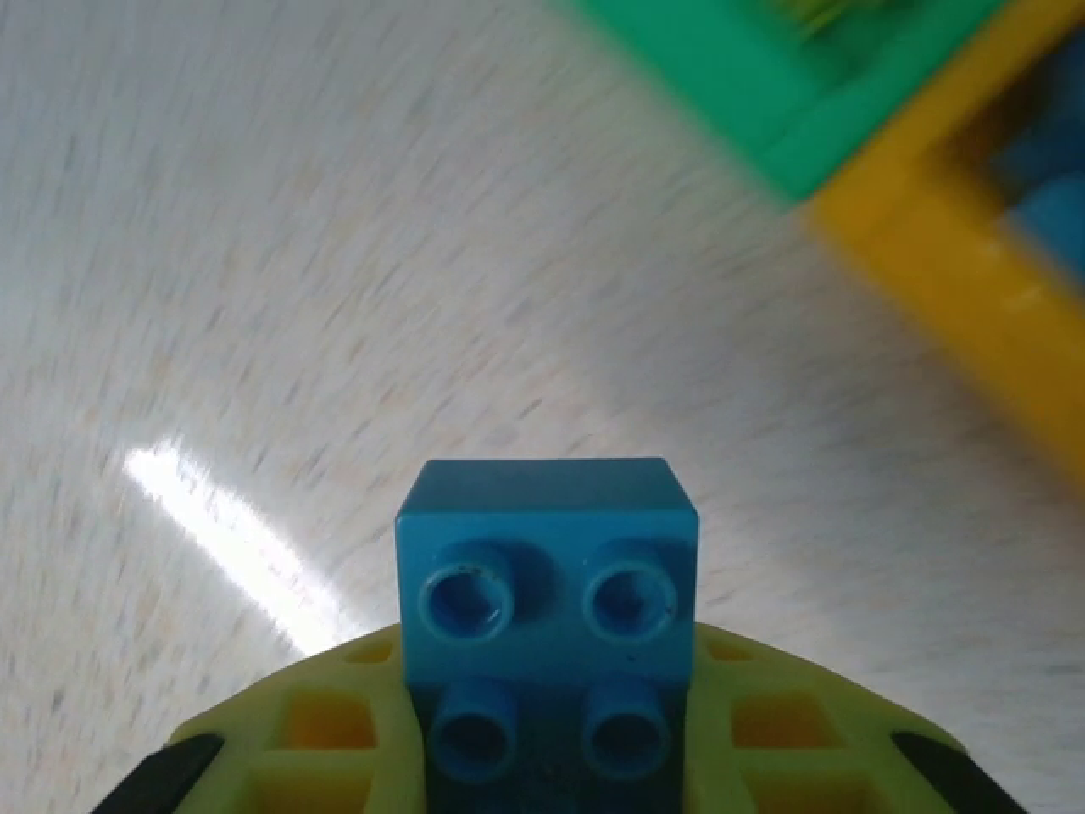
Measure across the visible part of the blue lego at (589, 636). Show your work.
True span: about 3.1 cm
Edge pixels: (402, 636), (692, 636)
Span in the image = 692 - 402 = 290 px
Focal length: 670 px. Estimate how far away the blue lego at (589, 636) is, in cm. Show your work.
Distance from the camera = focal length * true span / span in the image = 670 * 3.1 / 290 = 7.2 cm
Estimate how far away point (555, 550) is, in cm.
6.8
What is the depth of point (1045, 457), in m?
0.192
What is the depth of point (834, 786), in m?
0.055
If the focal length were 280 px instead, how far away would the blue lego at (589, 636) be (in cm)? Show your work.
Distance from the camera = focal length * true span / span in the image = 280 * 3.1 / 290 = 3.0 cm
